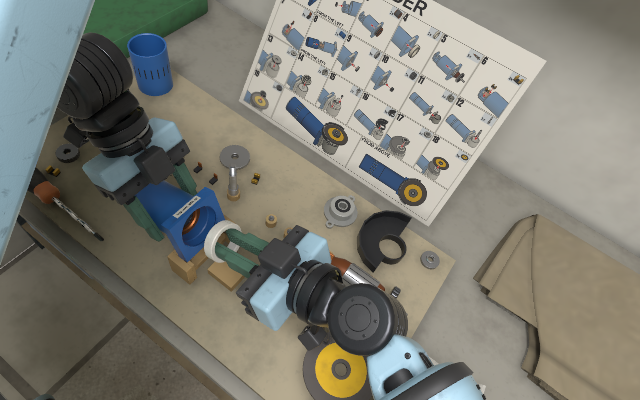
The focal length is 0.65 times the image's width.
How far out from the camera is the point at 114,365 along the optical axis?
4.255 ft

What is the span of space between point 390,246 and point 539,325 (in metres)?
0.24

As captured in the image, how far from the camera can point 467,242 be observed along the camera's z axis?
0.72 m

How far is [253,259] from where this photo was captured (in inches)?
24.66

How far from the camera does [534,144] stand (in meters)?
0.74

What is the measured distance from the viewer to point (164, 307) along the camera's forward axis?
56.9 cm

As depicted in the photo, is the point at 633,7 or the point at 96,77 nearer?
the point at 96,77

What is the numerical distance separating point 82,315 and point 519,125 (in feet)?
4.49

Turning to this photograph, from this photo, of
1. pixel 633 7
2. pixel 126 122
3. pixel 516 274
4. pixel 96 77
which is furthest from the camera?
pixel 516 274

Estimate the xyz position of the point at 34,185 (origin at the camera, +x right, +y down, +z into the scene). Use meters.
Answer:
(-0.411, -0.021, 0.609)

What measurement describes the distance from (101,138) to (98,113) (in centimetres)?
2.7

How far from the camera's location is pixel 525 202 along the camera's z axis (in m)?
0.78

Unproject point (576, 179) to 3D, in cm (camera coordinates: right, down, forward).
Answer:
(44.7, -3.6, 73.7)

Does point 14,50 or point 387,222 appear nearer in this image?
point 14,50

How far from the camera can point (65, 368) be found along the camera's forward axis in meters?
1.27

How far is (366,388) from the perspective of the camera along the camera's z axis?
0.54m

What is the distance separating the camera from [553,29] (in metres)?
0.61

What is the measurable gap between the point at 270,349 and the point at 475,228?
406 millimetres

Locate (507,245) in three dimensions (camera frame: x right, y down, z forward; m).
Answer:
(0.312, 0.076, 0.703)

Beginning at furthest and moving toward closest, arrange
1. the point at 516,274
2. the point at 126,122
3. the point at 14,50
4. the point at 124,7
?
the point at 124,7, the point at 516,274, the point at 126,122, the point at 14,50

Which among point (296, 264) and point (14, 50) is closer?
point (14, 50)

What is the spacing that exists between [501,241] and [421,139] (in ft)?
0.75

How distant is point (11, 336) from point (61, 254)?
0.981 feet
